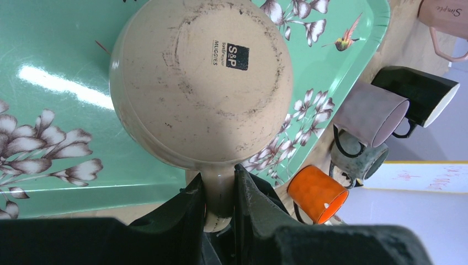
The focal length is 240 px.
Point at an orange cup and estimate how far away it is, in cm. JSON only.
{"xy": [319, 194], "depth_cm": 43.6}
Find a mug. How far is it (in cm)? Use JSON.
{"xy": [200, 74], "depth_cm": 10.4}
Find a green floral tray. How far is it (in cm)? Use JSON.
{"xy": [76, 168], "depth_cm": 18.9}
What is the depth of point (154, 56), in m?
0.10
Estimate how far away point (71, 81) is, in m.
0.15
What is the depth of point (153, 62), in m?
0.10
